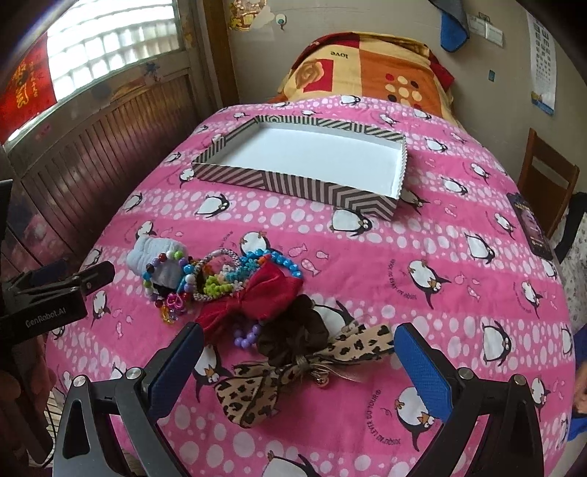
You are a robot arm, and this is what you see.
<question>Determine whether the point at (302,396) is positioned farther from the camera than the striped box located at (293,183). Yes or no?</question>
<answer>no</answer>
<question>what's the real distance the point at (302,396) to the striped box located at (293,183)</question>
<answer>24.3 centimetres</answer>
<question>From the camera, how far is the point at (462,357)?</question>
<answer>15.9 centimetres</answer>
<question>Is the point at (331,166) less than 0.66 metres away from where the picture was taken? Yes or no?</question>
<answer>yes</answer>
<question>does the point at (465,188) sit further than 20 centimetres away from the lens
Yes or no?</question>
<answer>yes</answer>
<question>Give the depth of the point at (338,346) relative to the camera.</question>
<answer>16.0 centimetres</answer>
